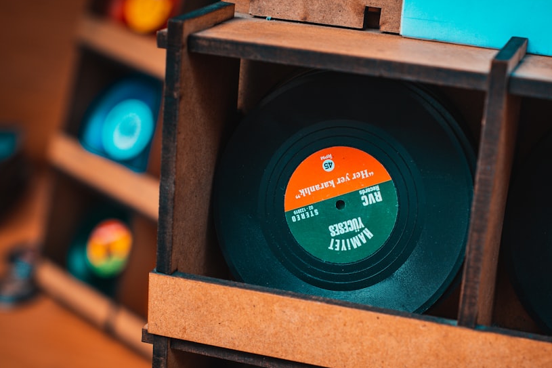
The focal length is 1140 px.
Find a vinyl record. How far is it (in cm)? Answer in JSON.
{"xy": [347, 192], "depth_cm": 44.9}
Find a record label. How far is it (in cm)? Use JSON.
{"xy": [341, 205], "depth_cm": 45.0}
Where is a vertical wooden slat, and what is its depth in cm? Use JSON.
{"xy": [491, 187], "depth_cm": 40.4}
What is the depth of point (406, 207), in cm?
44.3
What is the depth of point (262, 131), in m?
0.454
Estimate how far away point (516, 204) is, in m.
0.447
